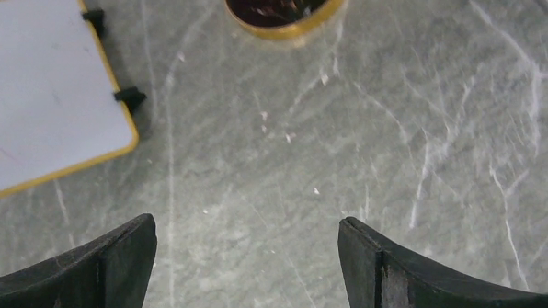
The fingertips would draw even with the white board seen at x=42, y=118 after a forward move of 26 centimetres.
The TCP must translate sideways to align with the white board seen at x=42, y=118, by 27 centimetres to the left.
